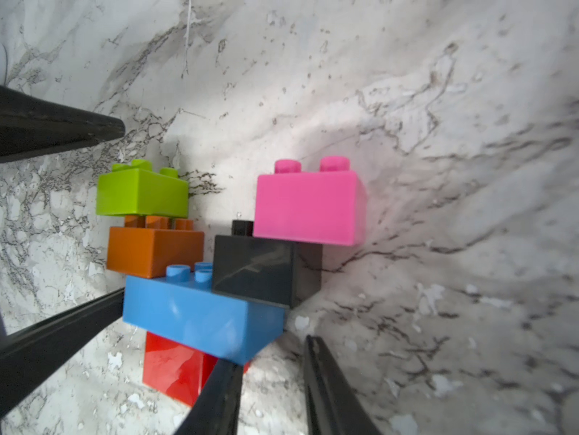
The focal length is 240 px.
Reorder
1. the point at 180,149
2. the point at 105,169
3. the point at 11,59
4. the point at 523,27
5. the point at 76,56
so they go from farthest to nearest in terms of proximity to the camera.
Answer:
the point at 11,59 → the point at 76,56 → the point at 105,169 → the point at 180,149 → the point at 523,27

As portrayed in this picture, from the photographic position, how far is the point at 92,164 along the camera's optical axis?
0.559 ft

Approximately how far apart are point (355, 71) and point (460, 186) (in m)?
0.06

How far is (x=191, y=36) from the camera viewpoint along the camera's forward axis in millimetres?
140

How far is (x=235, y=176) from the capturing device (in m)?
0.12

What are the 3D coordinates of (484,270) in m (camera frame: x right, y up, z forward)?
(0.061, -0.016, 0.083)

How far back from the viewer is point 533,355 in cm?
7.7

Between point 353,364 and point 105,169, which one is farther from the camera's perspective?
point 105,169

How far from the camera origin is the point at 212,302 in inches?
3.24

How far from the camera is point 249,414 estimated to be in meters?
0.11

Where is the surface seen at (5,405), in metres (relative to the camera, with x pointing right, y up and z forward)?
(-0.082, -0.050, 0.063)

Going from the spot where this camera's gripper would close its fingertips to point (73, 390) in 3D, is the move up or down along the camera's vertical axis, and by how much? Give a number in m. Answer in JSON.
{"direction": "down", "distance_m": 0.065}

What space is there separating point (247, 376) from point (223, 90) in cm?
13.3

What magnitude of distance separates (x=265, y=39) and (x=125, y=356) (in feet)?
0.61

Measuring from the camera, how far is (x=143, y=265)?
9.8 cm

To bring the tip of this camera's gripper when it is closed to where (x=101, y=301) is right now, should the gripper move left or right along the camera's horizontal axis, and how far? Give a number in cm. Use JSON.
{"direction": "left", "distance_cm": 7.6}

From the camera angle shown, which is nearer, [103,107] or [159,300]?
[159,300]

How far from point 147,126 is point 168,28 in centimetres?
5.9

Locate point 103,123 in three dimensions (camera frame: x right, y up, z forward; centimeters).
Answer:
(-9.1, 4.2, 11.0)

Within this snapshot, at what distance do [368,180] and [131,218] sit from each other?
0.11 metres

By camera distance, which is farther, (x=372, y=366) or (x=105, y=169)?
(x=105, y=169)

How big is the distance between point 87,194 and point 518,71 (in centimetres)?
24.2

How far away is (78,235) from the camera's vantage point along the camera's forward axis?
0.17 metres

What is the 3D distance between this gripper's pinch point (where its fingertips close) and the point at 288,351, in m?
0.01

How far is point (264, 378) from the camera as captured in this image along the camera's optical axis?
107mm

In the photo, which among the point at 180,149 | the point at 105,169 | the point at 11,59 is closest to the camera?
the point at 180,149

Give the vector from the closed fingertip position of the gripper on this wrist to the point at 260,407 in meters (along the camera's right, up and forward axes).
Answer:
(-0.005, -0.028, 0.012)
